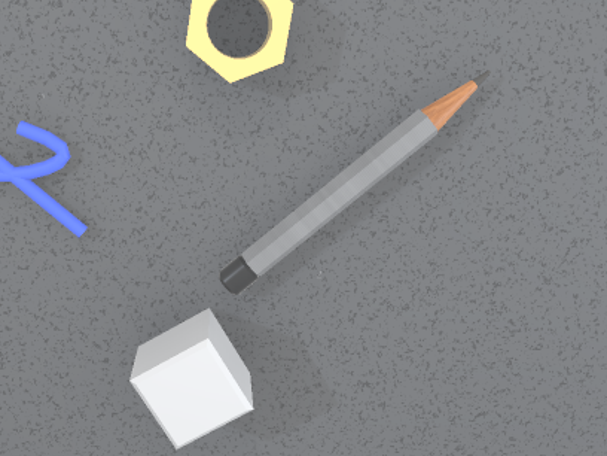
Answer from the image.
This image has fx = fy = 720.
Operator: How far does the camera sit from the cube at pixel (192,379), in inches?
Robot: 7.7 in
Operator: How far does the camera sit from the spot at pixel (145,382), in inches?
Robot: 7.7 in
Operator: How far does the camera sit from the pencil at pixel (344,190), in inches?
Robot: 8.0 in
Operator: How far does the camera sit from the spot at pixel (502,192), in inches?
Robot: 8.6 in
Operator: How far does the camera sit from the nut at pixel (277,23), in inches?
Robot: 7.3 in
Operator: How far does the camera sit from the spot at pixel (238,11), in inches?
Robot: 7.7 in
